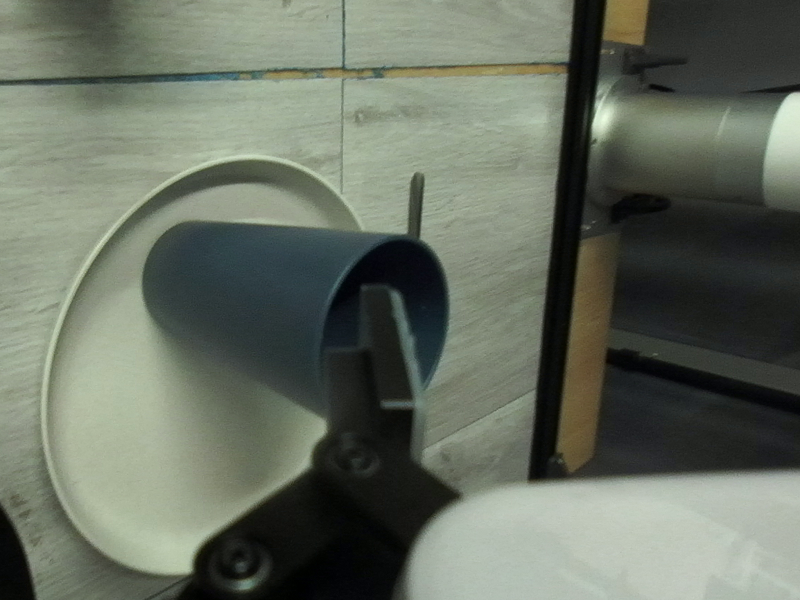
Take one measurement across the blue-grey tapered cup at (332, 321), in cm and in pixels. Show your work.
Actual span ≈ 15.7 cm
Edges: (148, 308), (446, 330)
Span in the image = √((446 − 148)² + (330 − 308)²) = 299 px
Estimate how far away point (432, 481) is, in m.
0.104
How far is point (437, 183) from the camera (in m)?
0.575
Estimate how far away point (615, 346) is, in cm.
105.1
